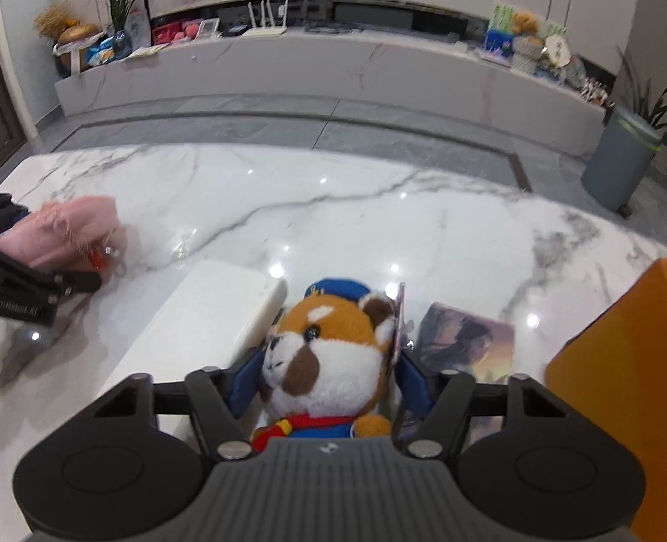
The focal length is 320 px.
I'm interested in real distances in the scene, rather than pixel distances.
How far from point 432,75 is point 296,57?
612 mm

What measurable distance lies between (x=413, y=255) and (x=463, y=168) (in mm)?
963

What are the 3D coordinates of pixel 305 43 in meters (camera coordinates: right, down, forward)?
(-0.122, -1.015, 1.170)

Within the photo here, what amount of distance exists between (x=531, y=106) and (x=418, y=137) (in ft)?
1.979

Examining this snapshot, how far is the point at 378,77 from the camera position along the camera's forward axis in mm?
1234

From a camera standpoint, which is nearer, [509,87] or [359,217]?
[359,217]

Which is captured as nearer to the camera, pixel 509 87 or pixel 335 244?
pixel 335 244

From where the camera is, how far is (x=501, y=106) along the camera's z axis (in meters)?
1.167

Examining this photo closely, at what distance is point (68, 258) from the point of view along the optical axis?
19.0 centimetres

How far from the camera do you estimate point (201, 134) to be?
1195 mm

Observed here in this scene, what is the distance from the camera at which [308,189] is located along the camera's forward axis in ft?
0.983

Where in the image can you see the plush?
(324, 355)

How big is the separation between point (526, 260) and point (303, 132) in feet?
3.610

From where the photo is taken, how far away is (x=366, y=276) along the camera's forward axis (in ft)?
0.782

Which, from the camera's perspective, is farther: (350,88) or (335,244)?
(350,88)

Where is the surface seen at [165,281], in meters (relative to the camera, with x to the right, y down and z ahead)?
(-0.133, 0.008, 0.231)

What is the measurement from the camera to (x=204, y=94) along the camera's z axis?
57.02 inches

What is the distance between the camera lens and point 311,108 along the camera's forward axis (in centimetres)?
130.7
